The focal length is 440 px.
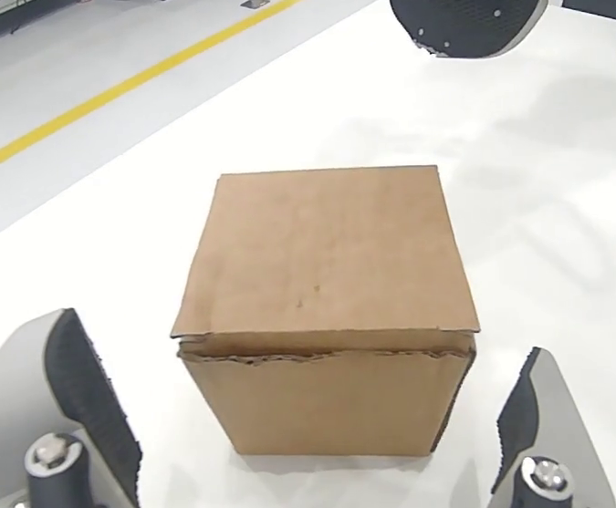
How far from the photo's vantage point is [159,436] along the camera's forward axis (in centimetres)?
18.0

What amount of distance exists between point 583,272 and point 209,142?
26.4cm

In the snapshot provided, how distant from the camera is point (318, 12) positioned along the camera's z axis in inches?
91.34

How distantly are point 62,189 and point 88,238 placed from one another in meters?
1.38

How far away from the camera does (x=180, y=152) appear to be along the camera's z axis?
1.109 ft

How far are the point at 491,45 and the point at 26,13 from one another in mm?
3397

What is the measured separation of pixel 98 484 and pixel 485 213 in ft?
0.82

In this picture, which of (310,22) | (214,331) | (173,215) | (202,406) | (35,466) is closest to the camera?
(35,466)

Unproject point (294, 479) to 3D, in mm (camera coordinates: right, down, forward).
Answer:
(-5, 89, 162)

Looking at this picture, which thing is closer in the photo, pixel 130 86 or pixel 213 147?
pixel 213 147

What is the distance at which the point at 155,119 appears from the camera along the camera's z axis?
5.657 feet

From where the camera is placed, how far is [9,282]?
25.9cm

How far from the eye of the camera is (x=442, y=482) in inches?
6.18

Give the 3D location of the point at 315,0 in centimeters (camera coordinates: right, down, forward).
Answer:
(3.6, -128.9, 243.6)

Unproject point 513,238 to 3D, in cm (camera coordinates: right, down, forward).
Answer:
(11.6, -0.9, 24.9)

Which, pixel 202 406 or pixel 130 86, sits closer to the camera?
pixel 202 406

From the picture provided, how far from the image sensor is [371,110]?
13.93 inches

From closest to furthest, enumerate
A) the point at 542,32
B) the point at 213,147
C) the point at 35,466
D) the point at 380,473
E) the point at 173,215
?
the point at 35,466 → the point at 380,473 → the point at 173,215 → the point at 213,147 → the point at 542,32

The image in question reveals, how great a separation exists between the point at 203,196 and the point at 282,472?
193 mm

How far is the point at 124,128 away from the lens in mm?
1697

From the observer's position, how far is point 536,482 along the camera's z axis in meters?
0.07

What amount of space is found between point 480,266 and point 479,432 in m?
0.10
